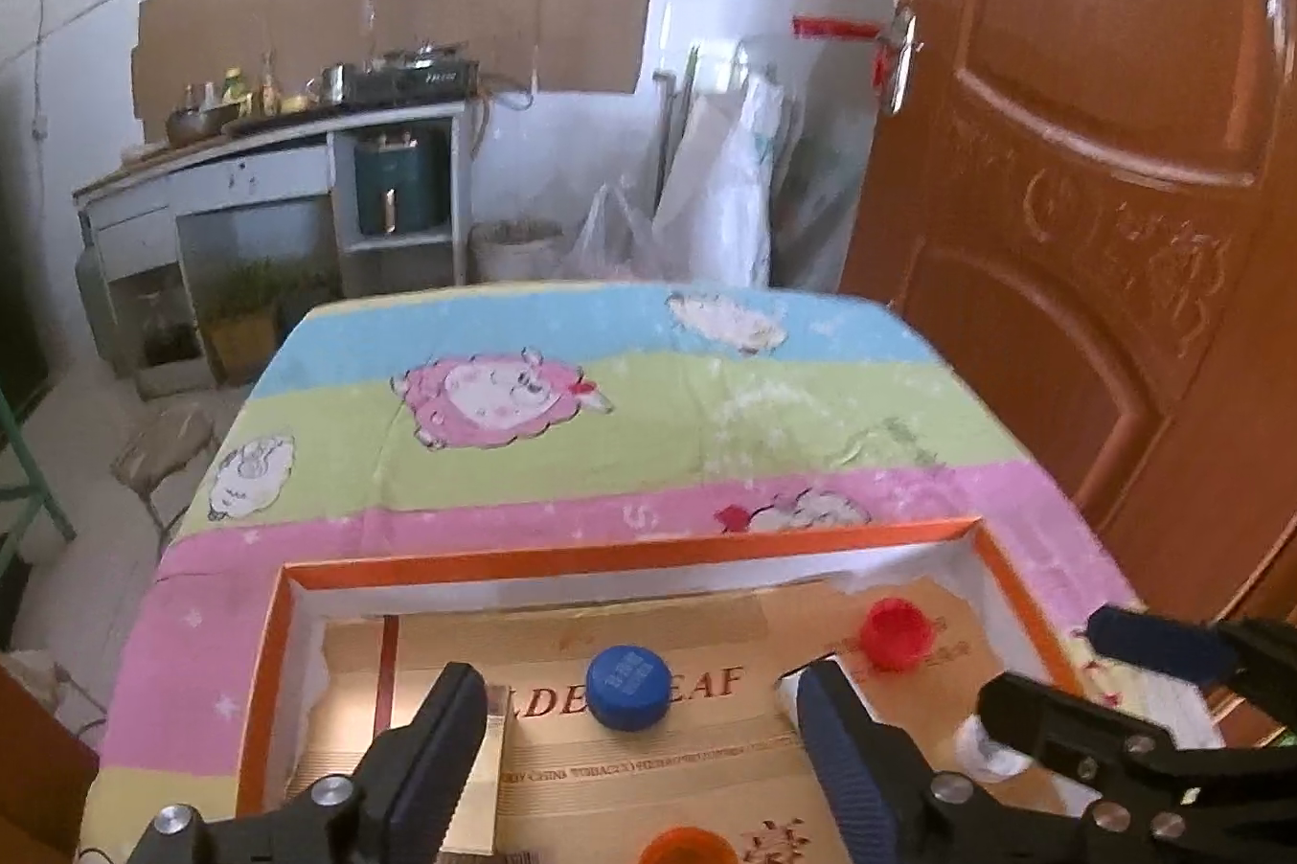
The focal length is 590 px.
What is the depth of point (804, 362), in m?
0.409
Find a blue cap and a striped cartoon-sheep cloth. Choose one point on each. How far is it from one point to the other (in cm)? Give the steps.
Blue cap: pixel (627, 685), depth ≈ 19.0 cm
Striped cartoon-sheep cloth: pixel (555, 384), depth ≈ 35.1 cm
Offset across the image ≈ 14.6 cm
Depth offset = 35.1 − 19.0 = 16.1 cm
Straight-line distance = √(offset across the image² + depth offset²) = √(14.6² + 16.1²) = 21.7 cm
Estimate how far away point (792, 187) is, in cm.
135.7
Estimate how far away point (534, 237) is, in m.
1.665
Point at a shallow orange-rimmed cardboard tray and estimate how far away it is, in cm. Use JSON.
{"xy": [612, 557], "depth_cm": 21.6}
